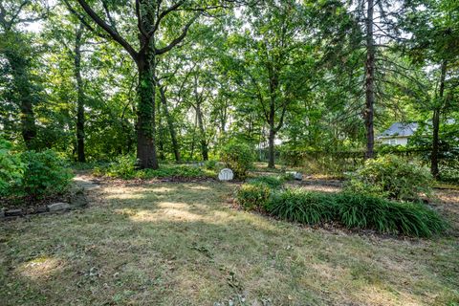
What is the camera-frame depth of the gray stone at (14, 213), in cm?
346.5
